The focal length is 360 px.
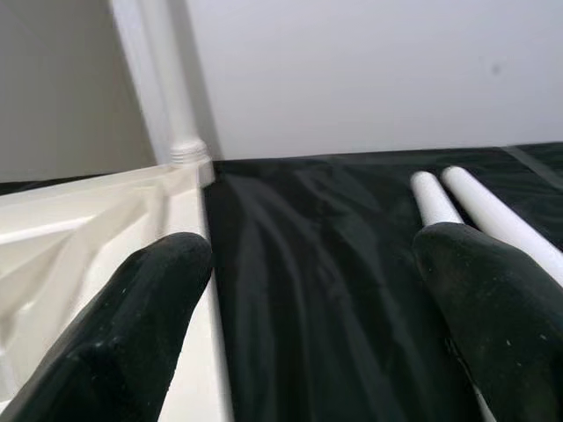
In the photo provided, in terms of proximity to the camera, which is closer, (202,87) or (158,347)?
(158,347)

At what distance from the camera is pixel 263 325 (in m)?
0.252

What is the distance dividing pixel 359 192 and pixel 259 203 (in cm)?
12.7

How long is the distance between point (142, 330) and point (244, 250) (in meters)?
0.285

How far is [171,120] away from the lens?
0.509 m

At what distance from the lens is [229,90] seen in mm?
522

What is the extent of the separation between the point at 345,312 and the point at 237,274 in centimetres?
10.1

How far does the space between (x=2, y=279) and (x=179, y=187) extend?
21.5 centimetres

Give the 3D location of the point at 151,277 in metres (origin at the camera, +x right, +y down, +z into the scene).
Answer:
(-0.026, 0.014, 0.071)

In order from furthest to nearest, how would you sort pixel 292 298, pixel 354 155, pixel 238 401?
pixel 354 155 → pixel 292 298 → pixel 238 401

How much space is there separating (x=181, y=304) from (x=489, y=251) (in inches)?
2.70

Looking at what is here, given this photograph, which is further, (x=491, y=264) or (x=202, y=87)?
(x=202, y=87)

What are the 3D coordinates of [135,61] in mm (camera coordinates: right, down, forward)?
(-204, -202, 494)

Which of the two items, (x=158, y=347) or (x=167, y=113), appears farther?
(x=167, y=113)

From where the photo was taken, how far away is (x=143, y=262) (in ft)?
0.250

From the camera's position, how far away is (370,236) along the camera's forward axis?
0.352 metres

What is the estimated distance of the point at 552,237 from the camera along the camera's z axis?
1.083 feet

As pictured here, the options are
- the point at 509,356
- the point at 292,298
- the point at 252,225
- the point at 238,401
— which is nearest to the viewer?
the point at 509,356

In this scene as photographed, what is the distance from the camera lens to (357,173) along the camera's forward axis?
49.5 centimetres

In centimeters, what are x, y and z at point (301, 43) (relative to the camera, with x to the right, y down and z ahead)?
(2.8, -22.2, 48.3)

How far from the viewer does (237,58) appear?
0.503 meters

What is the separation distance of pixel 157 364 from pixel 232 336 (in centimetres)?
18.8

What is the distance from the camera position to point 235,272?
0.312 meters
